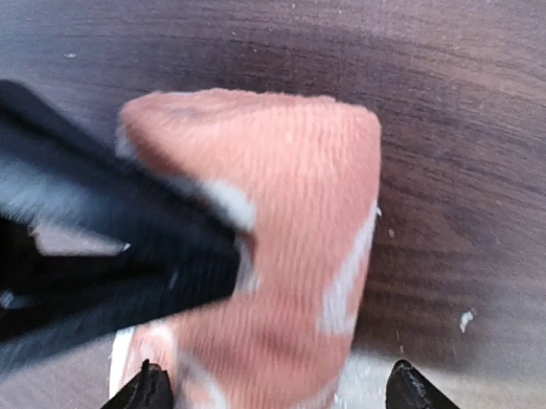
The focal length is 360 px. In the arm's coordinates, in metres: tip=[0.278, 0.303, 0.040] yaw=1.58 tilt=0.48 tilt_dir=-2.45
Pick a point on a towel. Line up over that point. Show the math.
Towel: pixel (241, 400)
Going straight down, the gripper lands at: (276, 383)
Gap right in the picture ≈ -0.001 m
Gap up in the picture ≈ 0.009 m (measured parallel to the ground, though from here the point appears below the landing spot)
Picture right, in the arm's axes = (cos(yaw), sin(yaw)) = (cos(1.58), sin(1.58)) = (-0.009, 1.000)
Picture up, in the arm's axes = (-sin(yaw), cos(yaw)) = (-1.000, -0.009)
Move = gap right × picture right + gap up × picture up = -0.001 × (-0.009, 1.000) + 0.009 × (-1.000, -0.009) = (-0.009, -0.001) m
New position = tip + move = (0.278, 0.303) + (-0.009, -0.001) = (0.269, 0.302) m
Length of the move = √((-0.009)² + (-0.001)²) = 0.009 m
Lined up to begin with (within 0.02 m)? 0.009 < 0.02, so yes
